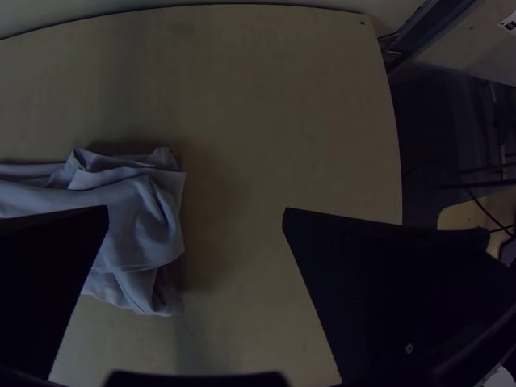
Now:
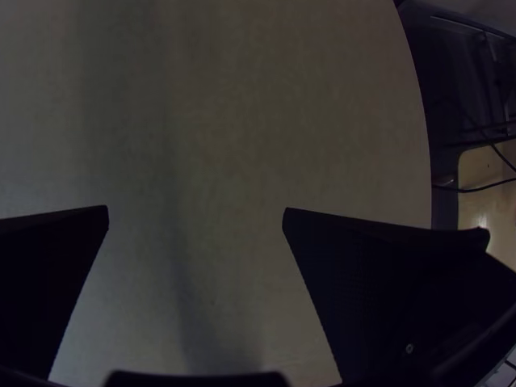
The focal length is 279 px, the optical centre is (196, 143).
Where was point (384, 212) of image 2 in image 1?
hidden
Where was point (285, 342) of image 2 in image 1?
[261, 370]
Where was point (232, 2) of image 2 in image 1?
[238, 83]
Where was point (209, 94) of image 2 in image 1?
[212, 168]
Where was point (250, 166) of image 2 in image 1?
[241, 230]
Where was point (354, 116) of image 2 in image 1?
[334, 191]
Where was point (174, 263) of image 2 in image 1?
[173, 302]
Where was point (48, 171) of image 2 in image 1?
hidden
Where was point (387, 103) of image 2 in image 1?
[366, 179]
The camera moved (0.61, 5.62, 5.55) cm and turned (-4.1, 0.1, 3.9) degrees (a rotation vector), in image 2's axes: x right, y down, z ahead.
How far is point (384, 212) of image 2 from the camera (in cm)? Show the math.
In image 1: hidden, so can't triangulate
Depth ~ 25.9 cm
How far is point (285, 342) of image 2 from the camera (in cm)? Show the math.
In image 1: (261, 370)
Lens distortion: too large to triangulate
Depth ~ 25.5 cm
